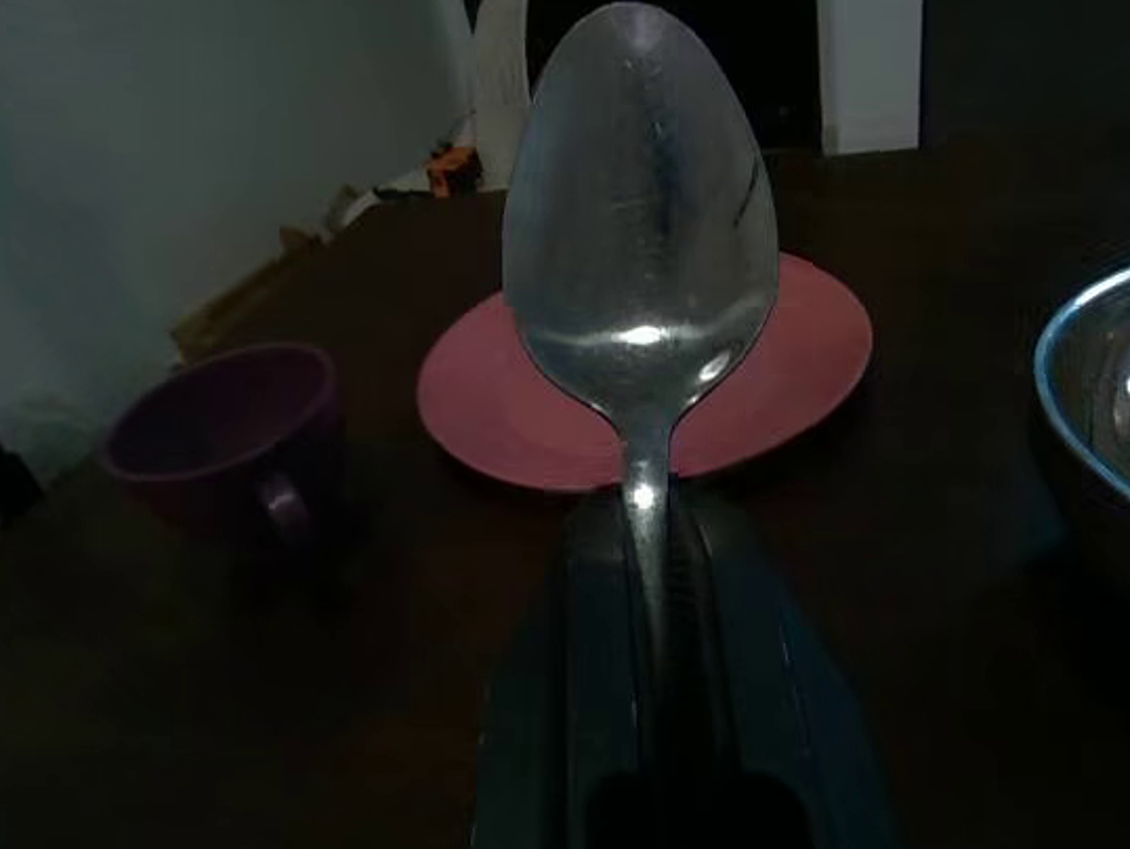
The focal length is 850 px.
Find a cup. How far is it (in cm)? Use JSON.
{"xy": [257, 459], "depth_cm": 29.2}
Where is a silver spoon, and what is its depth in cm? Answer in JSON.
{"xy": [639, 230], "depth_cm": 13.0}
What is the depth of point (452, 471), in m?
0.38
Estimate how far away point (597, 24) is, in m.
0.13
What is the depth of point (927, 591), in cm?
27.0
